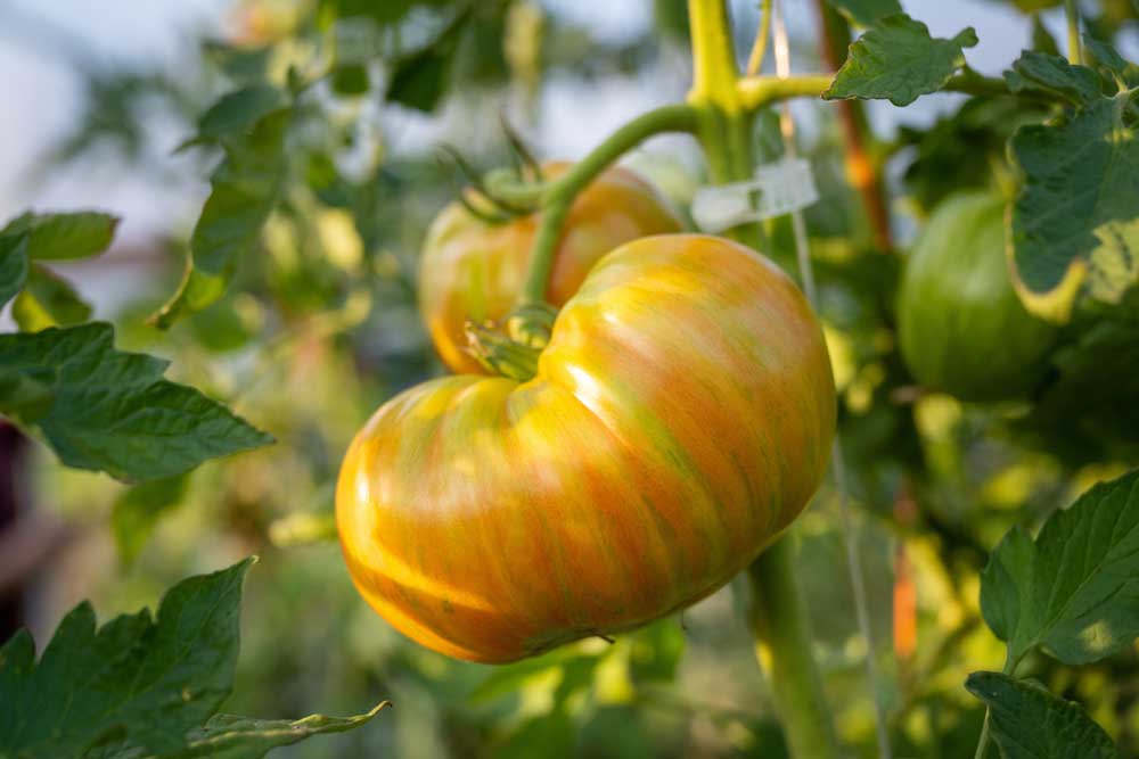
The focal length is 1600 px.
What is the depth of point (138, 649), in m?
0.33
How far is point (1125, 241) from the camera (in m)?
0.33
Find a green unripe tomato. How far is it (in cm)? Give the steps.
Position in the image: (968, 306)
Edge pixels: (945, 199), (986, 399)
Size in the image = sqrt((986 - 945)^2 + (399 - 199)^2) = 204 px
True size ≈ 6.3 cm
Depth = focal length * true size / size in the image = 1600 * 6.3 / 204 = 49.4 cm
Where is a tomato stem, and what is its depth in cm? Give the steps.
Position in the image: (581, 179)
Edge pixels: (519, 304), (681, 104)
Size in the image = sqrt((681 - 519)^2 + (304 - 104)^2) = 257 px
True size ≈ 6.6 cm
Depth = focal length * true size / size in the image = 1600 * 6.6 / 257 = 41.1 cm
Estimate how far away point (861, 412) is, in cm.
55.9
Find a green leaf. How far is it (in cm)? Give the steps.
Position in the image: (230, 214)
Edge pixels: (166, 328), (283, 109)
Size in the image = sqrt((283 - 166)^2 + (328 - 109)^2) = 248 px
True size ≈ 6.5 cm
Depth = focal length * true size / size in the image = 1600 * 6.5 / 248 = 41.9 cm
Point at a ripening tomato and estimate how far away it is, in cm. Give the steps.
Position in the image: (596, 460)
Edge pixels: (367, 596), (818, 323)
Size in the image = sqrt((818 - 367)^2 + (596 - 323)^2) = 527 px
True size ≈ 11.7 cm
Depth = focal length * true size / size in the image = 1600 * 11.7 / 527 = 35.5 cm
